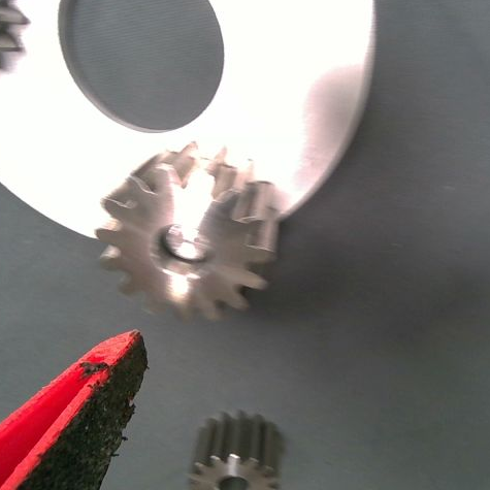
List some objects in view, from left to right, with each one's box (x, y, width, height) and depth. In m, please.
metal gear: [96, 143, 180, 176]; 0.111 m
metal gear: [190, 413, 91, 77]; 0.177 m

